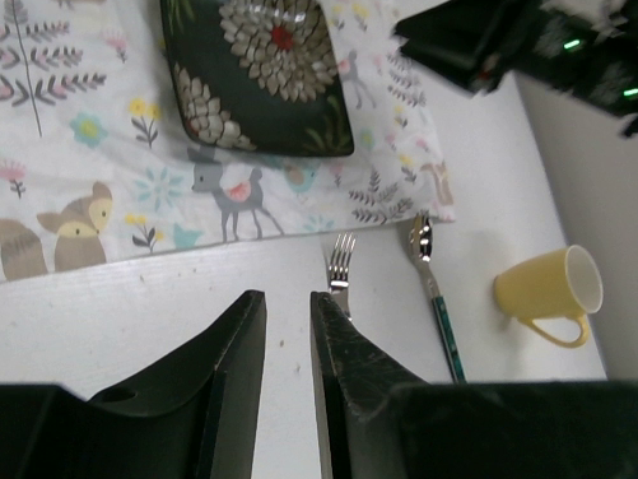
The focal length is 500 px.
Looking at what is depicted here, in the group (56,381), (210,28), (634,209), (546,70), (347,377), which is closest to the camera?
(347,377)

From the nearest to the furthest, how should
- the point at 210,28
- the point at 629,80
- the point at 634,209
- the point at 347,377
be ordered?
the point at 347,377, the point at 629,80, the point at 210,28, the point at 634,209

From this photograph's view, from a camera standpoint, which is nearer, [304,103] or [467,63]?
[467,63]

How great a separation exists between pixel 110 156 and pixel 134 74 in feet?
0.259

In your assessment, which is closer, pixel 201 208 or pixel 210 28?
pixel 201 208

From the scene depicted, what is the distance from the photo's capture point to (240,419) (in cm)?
9.9

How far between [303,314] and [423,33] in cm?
26.2

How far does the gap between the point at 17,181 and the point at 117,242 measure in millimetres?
78

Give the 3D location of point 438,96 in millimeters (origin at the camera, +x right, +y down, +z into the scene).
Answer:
(163, -196, 687)

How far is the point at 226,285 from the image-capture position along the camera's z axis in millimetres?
410

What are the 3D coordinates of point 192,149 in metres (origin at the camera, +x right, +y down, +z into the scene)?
(-0.108, -0.076, 0.422)

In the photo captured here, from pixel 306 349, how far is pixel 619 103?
31.7cm

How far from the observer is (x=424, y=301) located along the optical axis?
1.824 ft

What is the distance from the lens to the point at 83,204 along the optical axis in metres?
0.355

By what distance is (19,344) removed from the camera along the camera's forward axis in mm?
308

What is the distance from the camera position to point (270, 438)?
15.66 inches

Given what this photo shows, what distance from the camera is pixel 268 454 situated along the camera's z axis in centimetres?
39.2

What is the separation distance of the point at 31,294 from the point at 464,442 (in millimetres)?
352

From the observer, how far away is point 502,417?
32 millimetres

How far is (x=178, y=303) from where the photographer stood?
1.250 feet

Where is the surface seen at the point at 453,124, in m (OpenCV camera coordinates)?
(0.185, -0.159, 0.692)

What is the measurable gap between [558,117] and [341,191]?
53.3cm

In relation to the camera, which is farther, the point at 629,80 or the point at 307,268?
the point at 307,268
